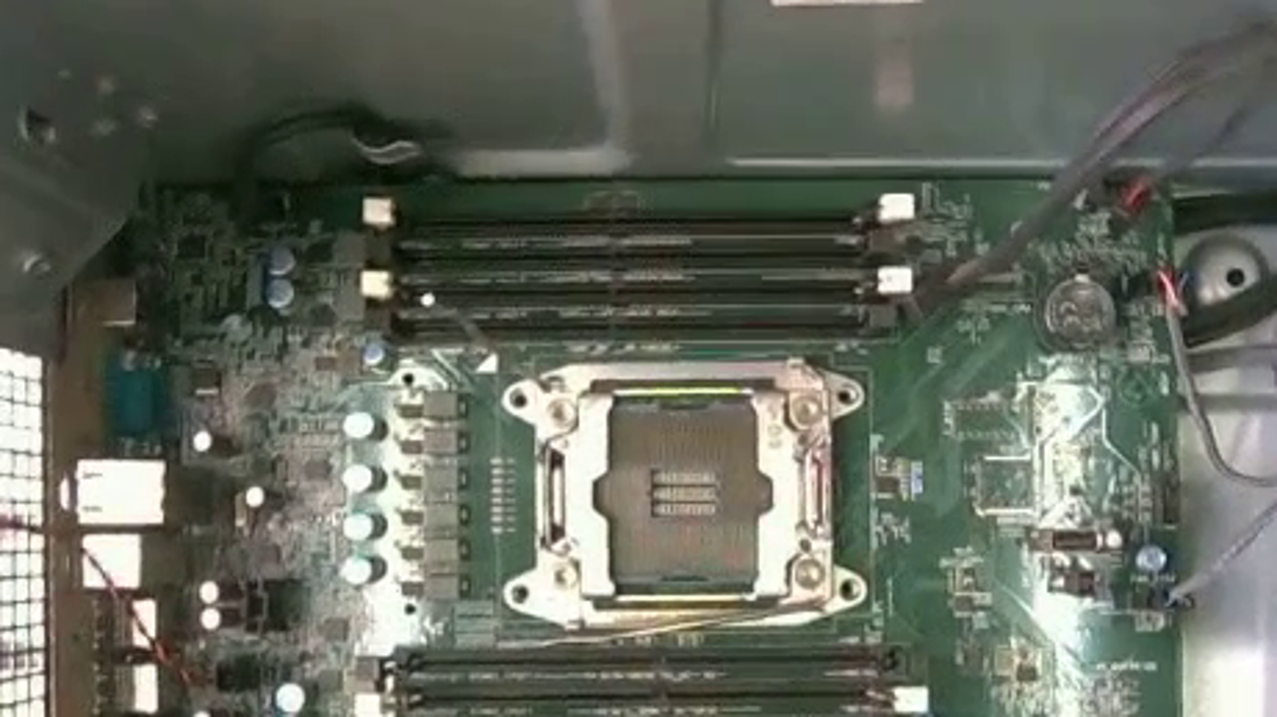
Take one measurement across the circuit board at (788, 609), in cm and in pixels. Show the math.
Actual span ≈ 27.9 cm
Endpoints: (182, 630), (1160, 597)
Span in pixels = sqrt((1160 - 182)^2 + (630 - 597)^2) = 979 px
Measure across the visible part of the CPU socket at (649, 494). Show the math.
Actual span ≈ 8.3 cm
Endpoints: (540, 496), (830, 492)
Span in pixels = sqrt((830 - 540)^2 + (496 - 492)^2) = 290 px
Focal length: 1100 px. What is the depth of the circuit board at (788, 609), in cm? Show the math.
Depth = focal length * actual span / span in pixels = 1100 * 27.9 / 979 = 31.3 cm
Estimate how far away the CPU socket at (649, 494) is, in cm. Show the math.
Depth = focal length * actual span / span in pixels = 1100 * 8.3 / 290 = 31.5 cm
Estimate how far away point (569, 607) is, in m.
0.312
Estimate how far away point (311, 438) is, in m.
0.314
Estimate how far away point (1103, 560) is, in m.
0.313
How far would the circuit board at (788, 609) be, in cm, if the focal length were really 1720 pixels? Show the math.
Depth = focal length * actual span / span in pixels = 1720 * 27.9 / 979 = 49.0 cm
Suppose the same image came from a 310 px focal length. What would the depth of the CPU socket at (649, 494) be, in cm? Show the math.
Depth = focal length * actual span / span in pixels = 310 * 8.3 / 290 = 8.9 cm
